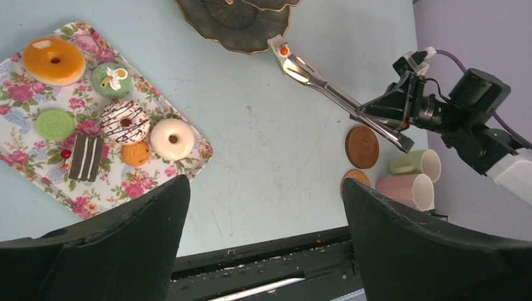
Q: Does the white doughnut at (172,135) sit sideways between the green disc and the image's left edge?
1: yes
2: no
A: 2
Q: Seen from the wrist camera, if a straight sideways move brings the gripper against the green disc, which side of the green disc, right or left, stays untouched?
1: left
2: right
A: 1
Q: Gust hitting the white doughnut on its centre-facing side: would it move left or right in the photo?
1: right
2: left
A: 2
